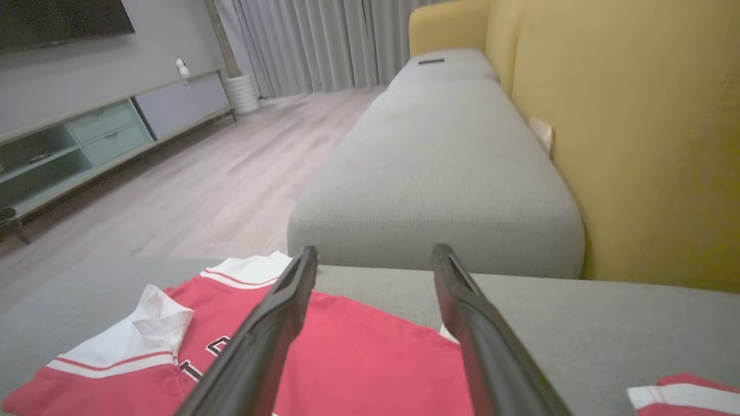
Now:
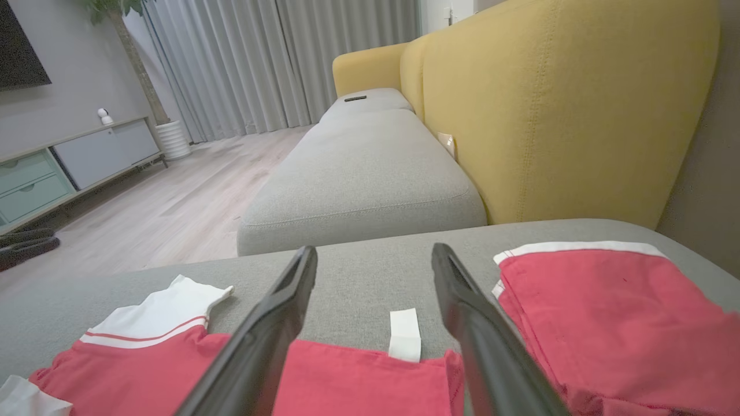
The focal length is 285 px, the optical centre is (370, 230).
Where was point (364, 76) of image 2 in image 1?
[444, 33]
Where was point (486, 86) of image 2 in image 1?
[624, 76]
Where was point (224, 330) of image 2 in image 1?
hidden
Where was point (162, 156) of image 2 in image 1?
[232, 110]
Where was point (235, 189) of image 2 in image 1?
[295, 153]
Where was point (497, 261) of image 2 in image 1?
[639, 402]
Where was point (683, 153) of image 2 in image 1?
out of view
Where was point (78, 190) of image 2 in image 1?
[156, 140]
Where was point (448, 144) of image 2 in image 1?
[545, 138]
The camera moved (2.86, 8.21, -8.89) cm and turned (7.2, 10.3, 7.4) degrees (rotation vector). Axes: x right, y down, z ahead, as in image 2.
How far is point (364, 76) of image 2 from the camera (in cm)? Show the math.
In image 1: (444, 33)
Lens distortion: small
Without the rotation = (444, 33) rotated by (-7.2, -10.3, -7.4) degrees = (367, 81)
Parallax in y = 81 − 76 = 5 px, too small to triangulate
Estimated depth ≈ 257.3 cm
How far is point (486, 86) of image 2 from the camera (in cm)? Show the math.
In image 1: (624, 76)
Lens distortion: too large to triangulate
Estimated depth ≈ 57.5 cm
